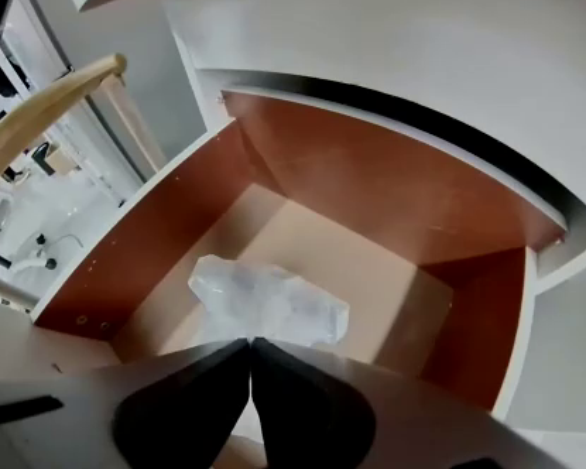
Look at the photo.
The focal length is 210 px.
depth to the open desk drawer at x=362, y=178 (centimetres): 17.6
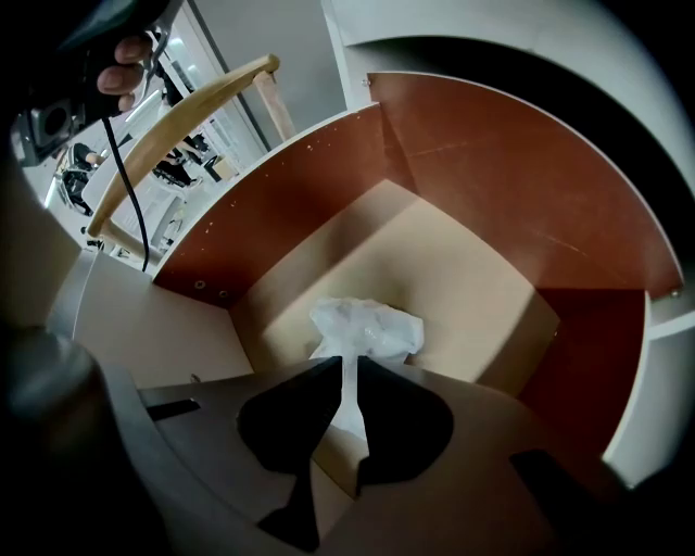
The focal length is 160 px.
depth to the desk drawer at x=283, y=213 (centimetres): 14.9
